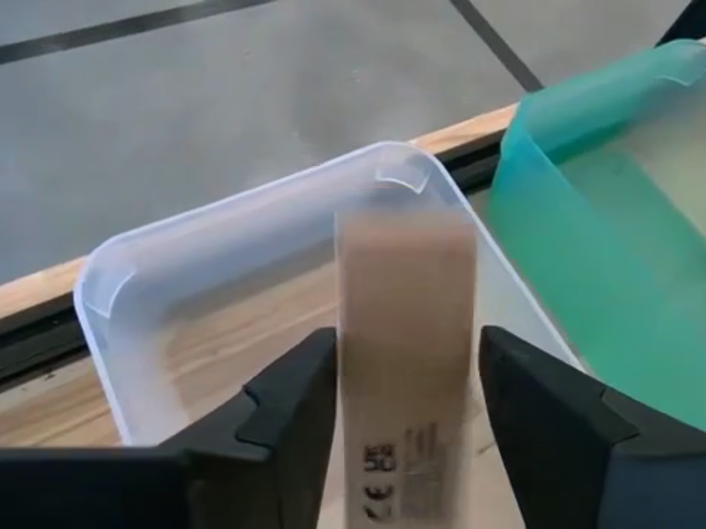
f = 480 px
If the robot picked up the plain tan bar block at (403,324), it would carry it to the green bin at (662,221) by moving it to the right in the frame.
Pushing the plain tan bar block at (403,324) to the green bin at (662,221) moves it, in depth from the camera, farther
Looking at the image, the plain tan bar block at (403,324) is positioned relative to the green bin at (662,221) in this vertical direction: down.
